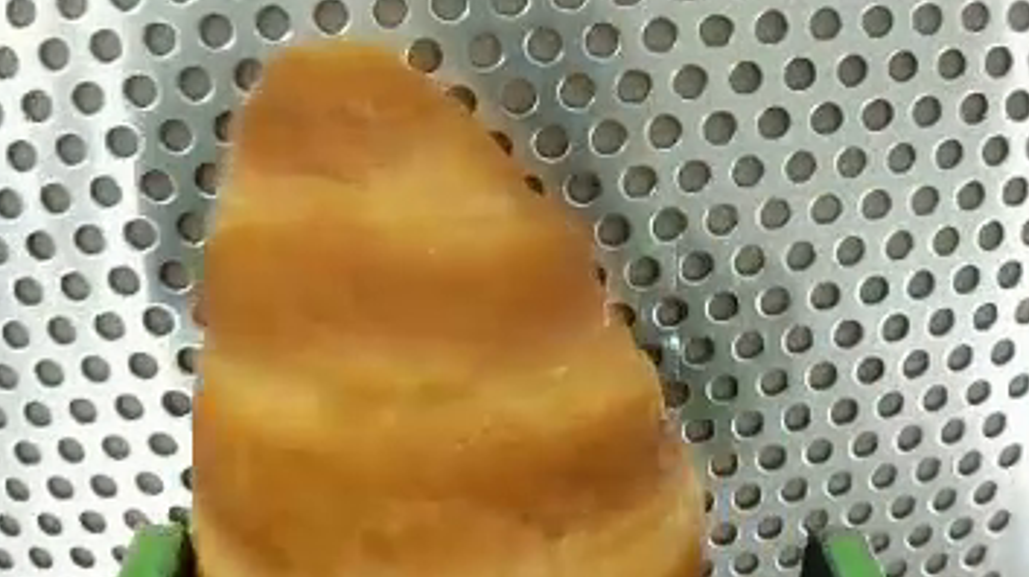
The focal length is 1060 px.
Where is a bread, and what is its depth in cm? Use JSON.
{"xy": [447, 496], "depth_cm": 11.7}
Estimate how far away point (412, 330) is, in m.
0.12
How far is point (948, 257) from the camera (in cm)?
15.8
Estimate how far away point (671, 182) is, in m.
0.15
